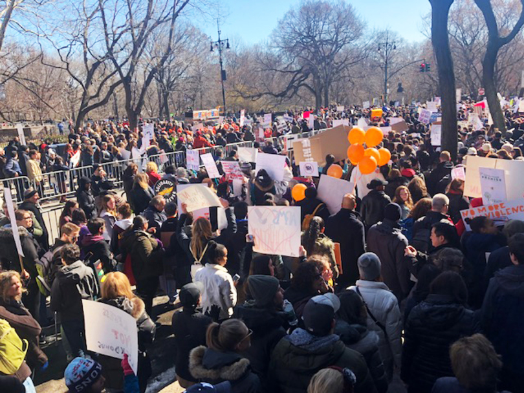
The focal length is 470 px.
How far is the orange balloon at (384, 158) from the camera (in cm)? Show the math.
Endpoints: (381, 147), (381, 166)
Actual size ≈ 34.7 cm
Size in the image = 166 - 147 = 19 px
Depth = focal length × actual size / size in the image = 470 × 34.7 / 19 = 858.4 cm
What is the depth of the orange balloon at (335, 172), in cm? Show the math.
Endpoints: (326, 171), (343, 171)
Actual size ≈ 30.5 cm
Size in the image = 343 - 326 = 17 px
Depth = focal length × actual size / size in the image = 470 × 30.5 / 17 = 843.2 cm
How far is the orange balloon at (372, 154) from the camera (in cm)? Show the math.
Endpoints: (364, 149), (379, 157)
Actual size ≈ 29.9 cm
Size in the image = √((379 - 364)² + (157 - 149)²) = 17 px
Depth = focal length × actual size / size in the image = 470 × 29.9 / 17 = 826.6 cm
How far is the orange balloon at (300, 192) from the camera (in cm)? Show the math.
Endpoints: (298, 183), (298, 201)
Actual size ≈ 29.0 cm
Size in the image = 201 - 183 = 18 px
Depth = focal length × actual size / size in the image = 470 × 29.0 / 18 = 757.2 cm
